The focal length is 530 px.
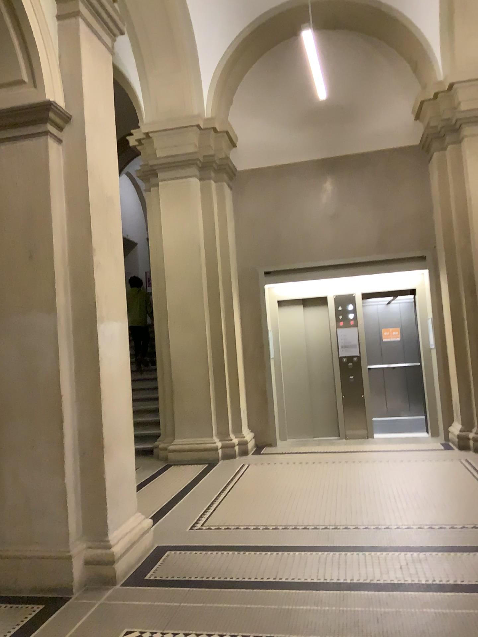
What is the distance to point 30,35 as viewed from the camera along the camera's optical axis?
3539 mm

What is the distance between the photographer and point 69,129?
12.2ft

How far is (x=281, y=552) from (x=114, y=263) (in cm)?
239

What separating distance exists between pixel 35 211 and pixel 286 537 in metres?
3.03

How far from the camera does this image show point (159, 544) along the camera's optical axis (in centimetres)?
406

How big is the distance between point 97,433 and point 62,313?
0.85m

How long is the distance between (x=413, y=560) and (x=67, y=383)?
101 inches

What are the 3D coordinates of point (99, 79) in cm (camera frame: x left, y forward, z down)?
(103, 395, -173)

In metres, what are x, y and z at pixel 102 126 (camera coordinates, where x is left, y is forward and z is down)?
(1.01, 3.93, -1.37)

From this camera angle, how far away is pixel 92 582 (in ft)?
11.3

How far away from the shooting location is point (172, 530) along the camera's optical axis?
4398mm

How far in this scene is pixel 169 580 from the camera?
3.41 m

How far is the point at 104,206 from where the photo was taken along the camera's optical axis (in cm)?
382

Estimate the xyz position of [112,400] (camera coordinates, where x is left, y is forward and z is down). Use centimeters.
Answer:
(91, 381, 64)

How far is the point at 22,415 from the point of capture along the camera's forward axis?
3.54 metres

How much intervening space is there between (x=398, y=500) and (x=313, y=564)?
55.1 inches

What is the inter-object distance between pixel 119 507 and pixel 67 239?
197 centimetres

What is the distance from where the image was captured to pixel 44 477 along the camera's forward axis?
348cm
